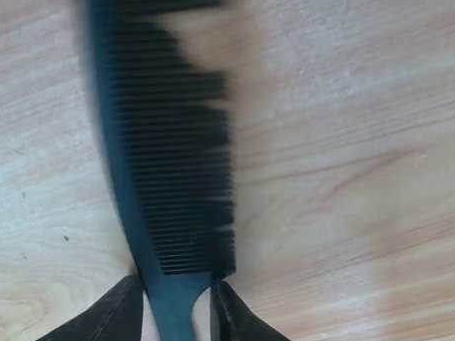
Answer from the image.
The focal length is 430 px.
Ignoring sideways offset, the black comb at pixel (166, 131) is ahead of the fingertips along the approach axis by 13 mm.
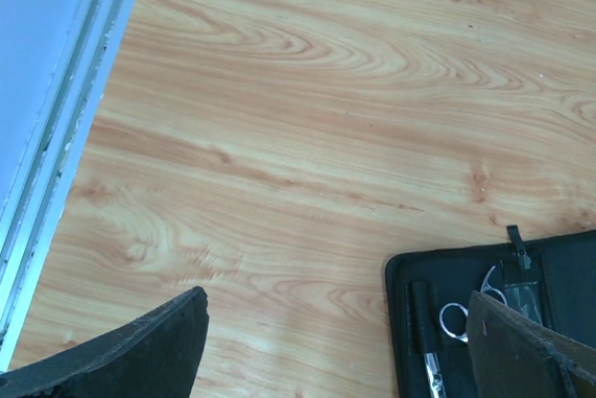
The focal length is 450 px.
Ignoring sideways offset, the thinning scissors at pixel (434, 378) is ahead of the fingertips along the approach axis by 53 mm.
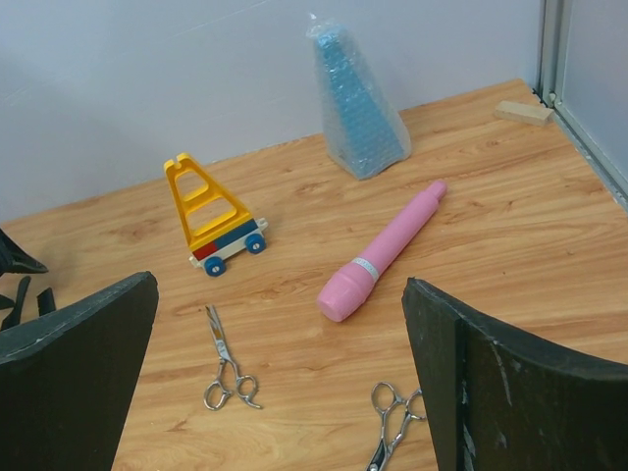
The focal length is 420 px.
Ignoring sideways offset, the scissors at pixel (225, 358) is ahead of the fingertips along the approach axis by 118 mm.
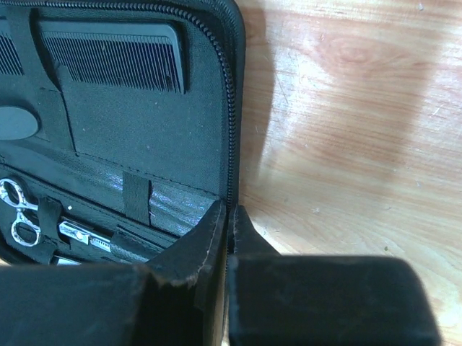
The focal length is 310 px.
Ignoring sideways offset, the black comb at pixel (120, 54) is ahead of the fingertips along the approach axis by 41 mm.
